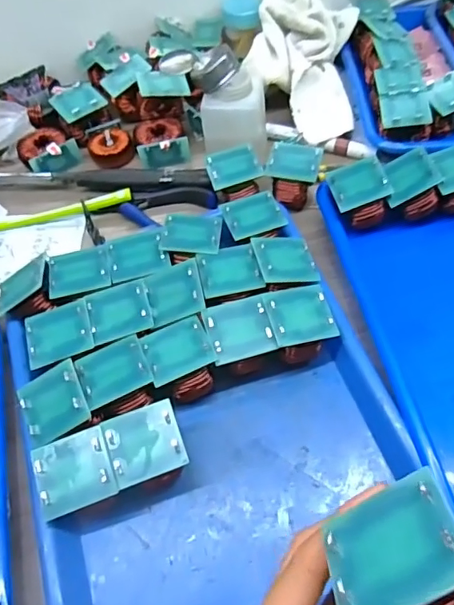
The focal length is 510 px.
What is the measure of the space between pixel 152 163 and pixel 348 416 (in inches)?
12.78

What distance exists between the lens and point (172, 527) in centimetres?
33.9

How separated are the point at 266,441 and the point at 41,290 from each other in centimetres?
20.6

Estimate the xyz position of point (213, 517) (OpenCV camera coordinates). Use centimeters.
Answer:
(-0.9, 14.5, 33.8)

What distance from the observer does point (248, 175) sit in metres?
0.462

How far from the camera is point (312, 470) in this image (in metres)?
0.348

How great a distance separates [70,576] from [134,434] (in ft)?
0.309

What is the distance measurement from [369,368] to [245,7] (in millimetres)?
430

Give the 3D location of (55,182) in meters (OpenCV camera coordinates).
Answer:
(-0.169, -0.118, 0.522)

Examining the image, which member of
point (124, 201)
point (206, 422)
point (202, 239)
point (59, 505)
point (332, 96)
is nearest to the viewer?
point (59, 505)

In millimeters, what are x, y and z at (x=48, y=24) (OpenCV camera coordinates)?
(-190, -298, 572)

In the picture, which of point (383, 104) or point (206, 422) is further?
point (383, 104)

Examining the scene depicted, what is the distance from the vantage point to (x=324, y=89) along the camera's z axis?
550mm

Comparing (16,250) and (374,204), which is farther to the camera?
(16,250)

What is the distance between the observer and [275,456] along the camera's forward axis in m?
0.357

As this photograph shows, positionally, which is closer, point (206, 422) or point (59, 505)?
point (59, 505)

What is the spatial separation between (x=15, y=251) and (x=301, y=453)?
1.068ft

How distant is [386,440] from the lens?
1.123ft

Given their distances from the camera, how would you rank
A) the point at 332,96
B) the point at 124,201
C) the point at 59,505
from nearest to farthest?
the point at 59,505 → the point at 124,201 → the point at 332,96

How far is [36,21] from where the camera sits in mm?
566

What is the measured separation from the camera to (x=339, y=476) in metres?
0.343

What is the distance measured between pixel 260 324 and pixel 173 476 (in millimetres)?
123

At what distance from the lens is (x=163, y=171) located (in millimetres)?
513
